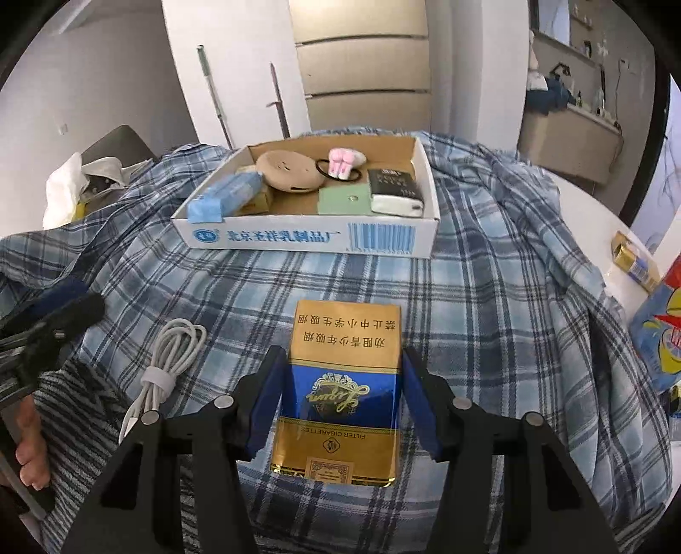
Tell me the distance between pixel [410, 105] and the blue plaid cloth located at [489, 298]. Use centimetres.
104.1 cm

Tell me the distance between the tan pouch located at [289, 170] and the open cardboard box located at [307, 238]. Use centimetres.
11.6 cm

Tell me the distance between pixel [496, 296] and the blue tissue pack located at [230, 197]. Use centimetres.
22.7 cm

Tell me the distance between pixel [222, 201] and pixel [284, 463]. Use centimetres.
19.3 cm

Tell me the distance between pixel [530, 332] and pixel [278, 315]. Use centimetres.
18.4 cm

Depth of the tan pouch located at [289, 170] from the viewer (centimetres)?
27.1 cm

